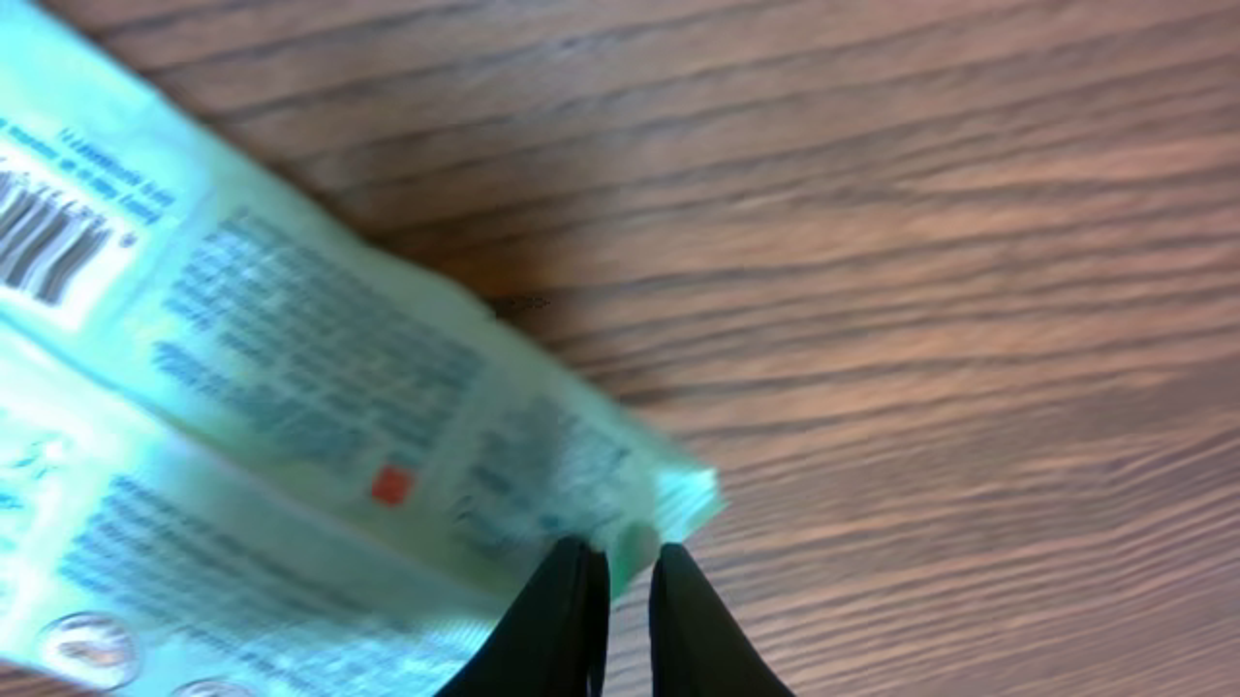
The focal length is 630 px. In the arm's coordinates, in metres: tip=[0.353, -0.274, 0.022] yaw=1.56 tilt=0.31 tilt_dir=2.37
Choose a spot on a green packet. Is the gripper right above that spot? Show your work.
Green packet: pixel (307, 457)
Where the gripper would land: (598, 524)
Error right in the image ≈ -0.044 m
Error up in the image ≈ 0.017 m
Image right, in the arm's axes = (cos(yaw), sin(yaw)) = (cos(1.56), sin(1.56)) = (0.011, 1.000)
Image up, in the arm's axes = (-sin(yaw), cos(yaw)) = (-1.000, 0.011)
Move = error right * image right + error up * image up = -0.044 * (0.011, 1.000) + 0.017 * (-1.000, 0.011) = (-0.017, -0.044) m
New position = tip + move = (0.353, -0.274) + (-0.017, -0.044) = (0.336, -0.318) m
Length of the move = sqrt((-0.017)^2 + (-0.044)^2) = 0.047 m
Lined up (within 0.02 m)? 0.047 >= 0.02, so no
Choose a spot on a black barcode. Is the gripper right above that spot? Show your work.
Black barcode: pixel (53, 233)
Where the gripper would land: (598, 524)
Error right in the image ≈ -0.075 m
Error up in the image ≈ 0.050 m
Image right, in the arm's axes = (cos(yaw), sin(yaw)) = (cos(1.56), sin(1.56)) = (0.011, 1.000)
Image up, in the arm's axes = (-sin(yaw), cos(yaw)) = (-1.000, 0.011)
Move = error right * image right + error up * image up = -0.075 * (0.011, 1.000) + 0.050 * (-1.000, 0.011) = (-0.051, -0.074) m
New position = tip + move = (0.353, -0.274) + (-0.051, -0.074) = (0.302, -0.348) m
Length of the move = sqrt((-0.051)^2 + (-0.074)^2) = 0.090 m
Lined up (within 0.02 m)? 0.090 >= 0.02, so no
